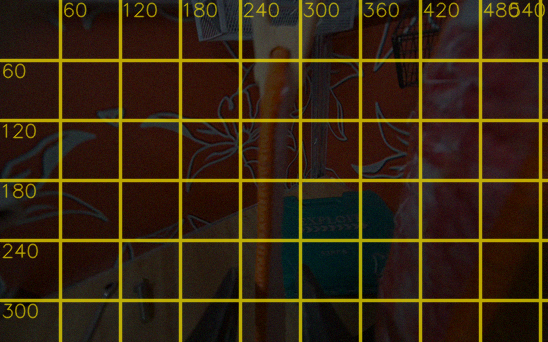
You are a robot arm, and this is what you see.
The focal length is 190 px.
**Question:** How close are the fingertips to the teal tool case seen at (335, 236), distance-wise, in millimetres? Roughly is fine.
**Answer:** My estimate: 256 millimeters.

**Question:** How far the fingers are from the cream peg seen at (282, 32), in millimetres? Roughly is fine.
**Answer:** Around 98 millimeters to the cream peg seen at (282, 32).

